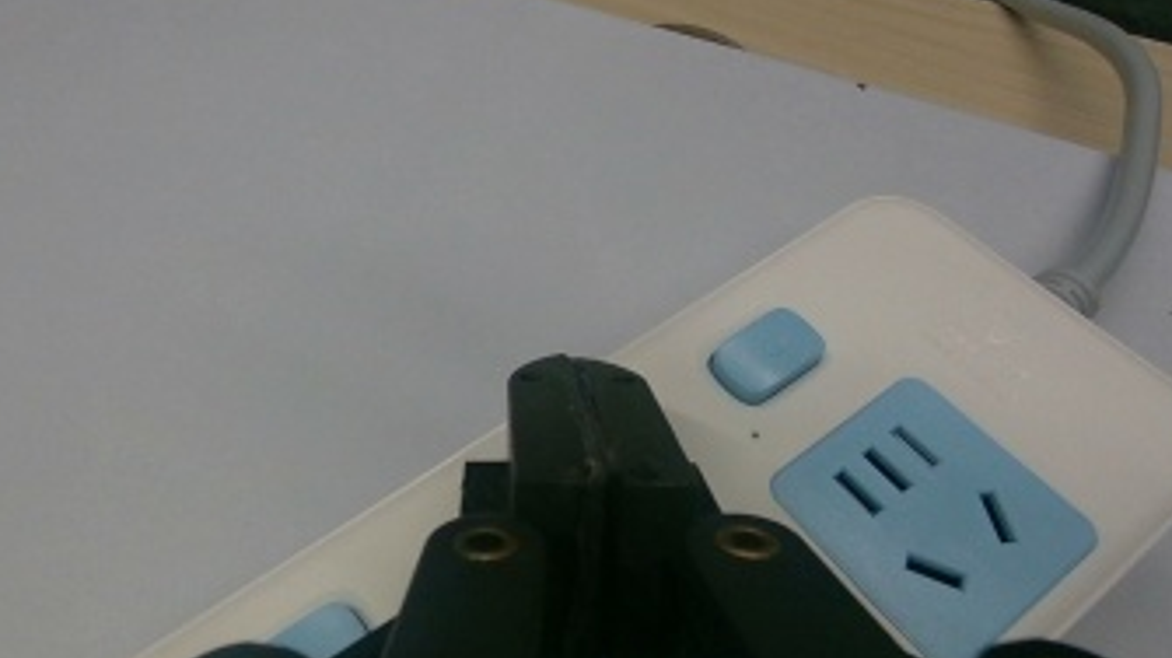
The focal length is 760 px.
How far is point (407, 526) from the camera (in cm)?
11.0
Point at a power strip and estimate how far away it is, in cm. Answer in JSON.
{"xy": [907, 407], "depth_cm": 11.8}
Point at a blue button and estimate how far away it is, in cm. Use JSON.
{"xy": [767, 355], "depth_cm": 12.2}
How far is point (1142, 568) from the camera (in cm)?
13.4
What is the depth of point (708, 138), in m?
0.194
